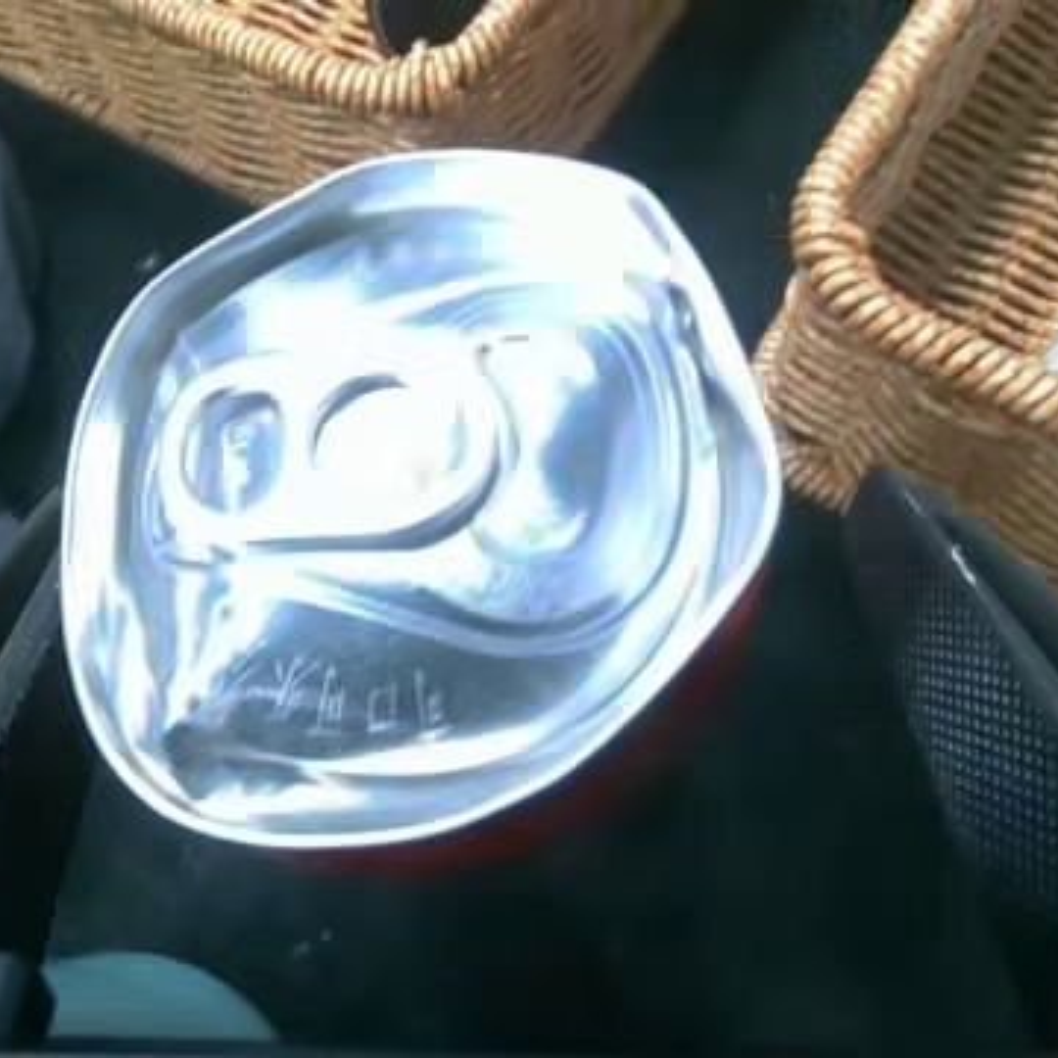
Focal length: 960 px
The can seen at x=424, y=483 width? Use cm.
approx. 6.7 cm
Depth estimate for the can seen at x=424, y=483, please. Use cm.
approx. 8.4 cm
